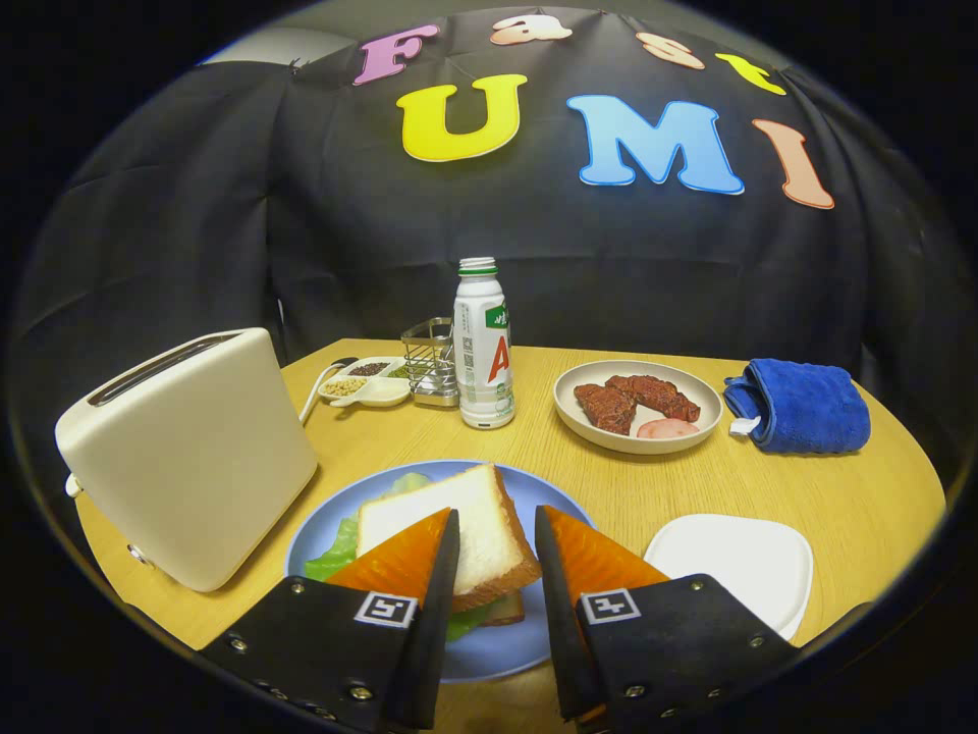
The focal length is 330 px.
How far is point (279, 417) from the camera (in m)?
0.232
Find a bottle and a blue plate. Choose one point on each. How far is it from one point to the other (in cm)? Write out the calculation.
Bottle: at (483, 347), depth ≈ 34.0 cm
Blue plate: at (546, 489), depth ≈ 23.9 cm
Difference in the image plane ≈ 14.5 cm
Depth difference = 34.0 - 23.9 = 10.1 cm
Distance = √(difference in the image plane² + depth difference²) = √(14.5² + 10.1²) = 17.7 cm
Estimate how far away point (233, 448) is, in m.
0.175
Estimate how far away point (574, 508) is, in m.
0.212
